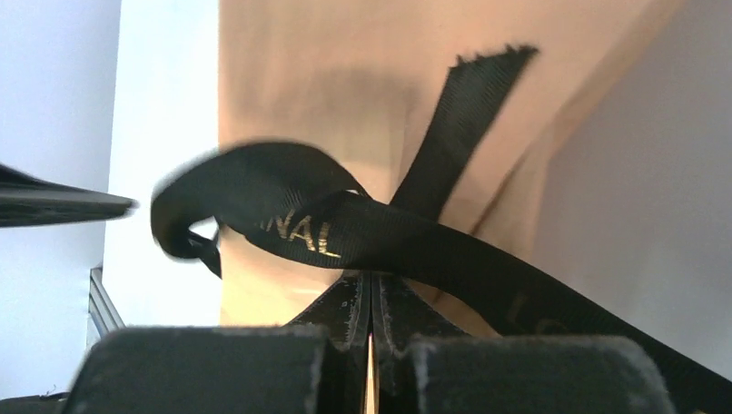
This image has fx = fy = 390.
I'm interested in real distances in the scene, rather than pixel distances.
the spot at pixel 398,175 → the spot at pixel 13,51 length: 58.7cm
camera depth of the spot at pixel 181,44: 35.6cm
farther item, the spot at pixel 459,159 vs the spot at pixel 235,242: The spot at pixel 235,242
range to the spot at pixel 79,65: 53.5cm
the spot at pixel 235,242 distance from the spot at pixel 459,159: 14.7cm
estimated depth of the spot at pixel 13,51: 49.1cm
